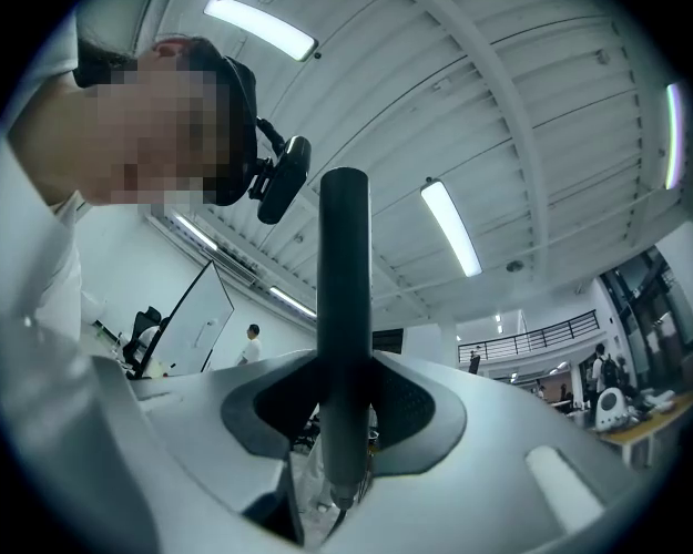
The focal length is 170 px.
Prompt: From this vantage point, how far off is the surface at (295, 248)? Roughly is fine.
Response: 8 ft.

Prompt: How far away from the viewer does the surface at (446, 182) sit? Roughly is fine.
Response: 4 ft.

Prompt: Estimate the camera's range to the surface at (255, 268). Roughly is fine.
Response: 11 ft.

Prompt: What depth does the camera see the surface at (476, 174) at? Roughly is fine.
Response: 4 ft.

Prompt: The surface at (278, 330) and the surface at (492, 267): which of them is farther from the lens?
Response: The surface at (278, 330).

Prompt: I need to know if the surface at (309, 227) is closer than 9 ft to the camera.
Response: Yes.

